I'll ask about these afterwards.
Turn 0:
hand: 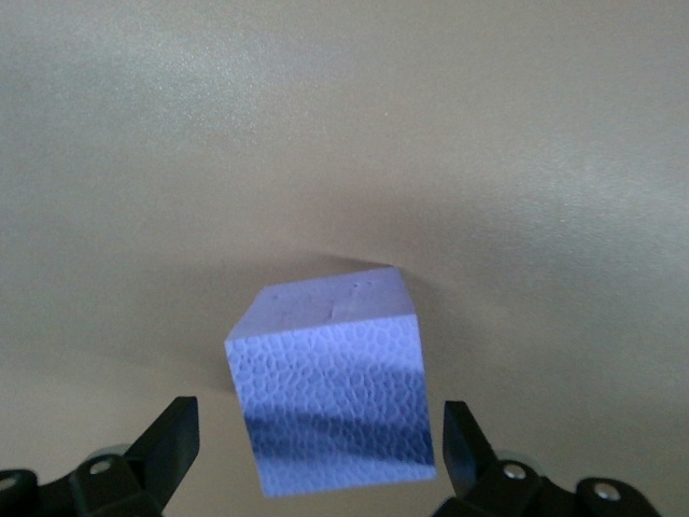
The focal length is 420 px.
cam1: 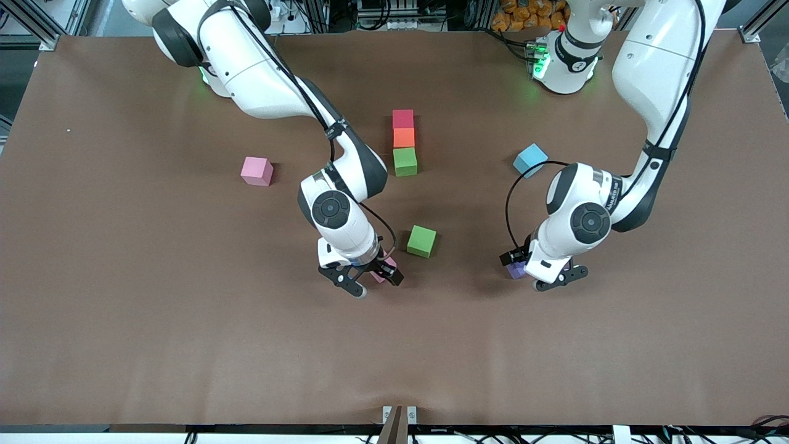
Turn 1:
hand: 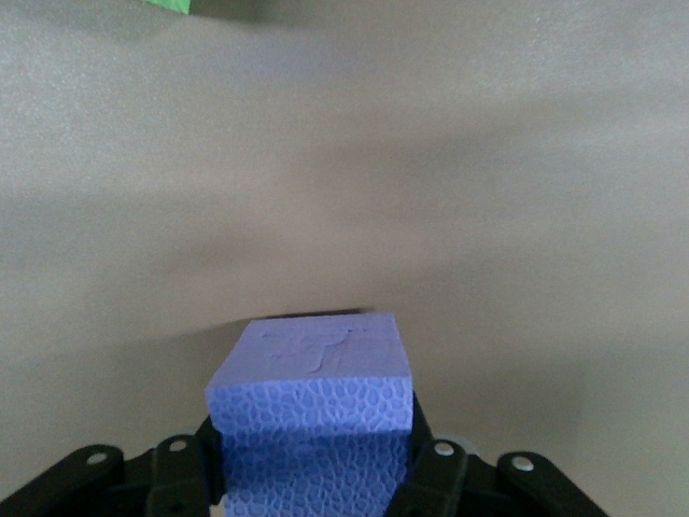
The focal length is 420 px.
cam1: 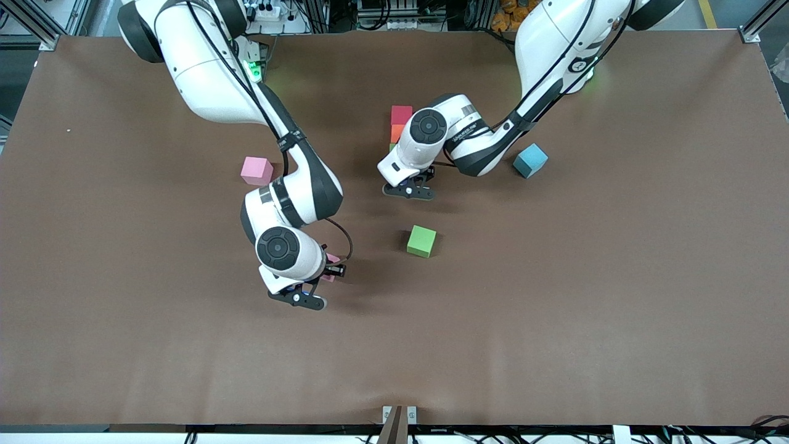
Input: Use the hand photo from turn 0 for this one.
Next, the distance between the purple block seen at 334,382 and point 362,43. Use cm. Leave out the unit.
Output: 12.8
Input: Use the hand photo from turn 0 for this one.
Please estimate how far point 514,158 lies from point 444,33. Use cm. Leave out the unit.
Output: 5.7
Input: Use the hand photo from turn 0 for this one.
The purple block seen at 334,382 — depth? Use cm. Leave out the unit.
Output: 13.1
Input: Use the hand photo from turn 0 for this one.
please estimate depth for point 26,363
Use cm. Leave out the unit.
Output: 19.7
